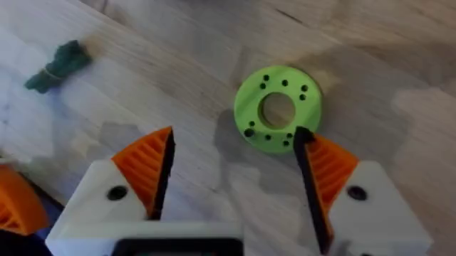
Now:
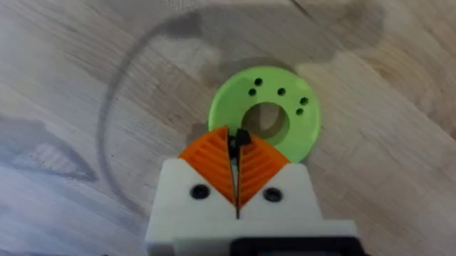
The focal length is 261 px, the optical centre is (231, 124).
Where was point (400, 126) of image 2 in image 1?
[414, 103]
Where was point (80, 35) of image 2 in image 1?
[156, 66]
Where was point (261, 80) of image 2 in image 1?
[268, 76]
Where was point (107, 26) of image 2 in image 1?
[170, 58]
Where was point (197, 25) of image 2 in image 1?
[223, 47]
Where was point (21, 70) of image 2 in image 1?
[126, 93]
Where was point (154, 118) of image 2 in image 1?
[202, 116]
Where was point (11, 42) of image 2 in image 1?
[122, 77]
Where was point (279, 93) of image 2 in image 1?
[283, 84]
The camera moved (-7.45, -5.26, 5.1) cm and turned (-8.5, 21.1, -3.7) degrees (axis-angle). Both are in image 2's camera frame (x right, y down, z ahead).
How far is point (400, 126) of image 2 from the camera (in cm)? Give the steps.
In image 1: (414, 103)
Lens distortion: small
Corrected for the turn = (414, 103) rotated by (8.5, -21.1, 3.7) degrees = (300, 77)
Parallax in x = 300 - 400 = -100 px
Pixels from centre = 300 - 231 = 69 px
Depth = (focal length * move right - pixels from centre * move ahead) / parallax = (261 * (-7.45) - 69 * 5.1) / (-100) = (-1944.45 - 351.9) / (-100) = -2296.35 / (-100) = 23.0 cm
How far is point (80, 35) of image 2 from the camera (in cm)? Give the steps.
In image 1: (156, 66)
Lens distortion: small
Corrected for the turn = (156, 66) rotated by (8.5, -21.1, 3.7) degrees = (32, -4)
Parallax in x = 32 - 80 = -48 px
Pixels from centre = 32 - 231 = -199 px
Depth = (focal length * move right - pixels from centre * move ahead) / parallax = (261 * (-7.45) - (-199) * 5.1) / (-48) = (-1944.45 - (-1014.9)) / (-48) = -929.55 / (-48) = 19.4 cm
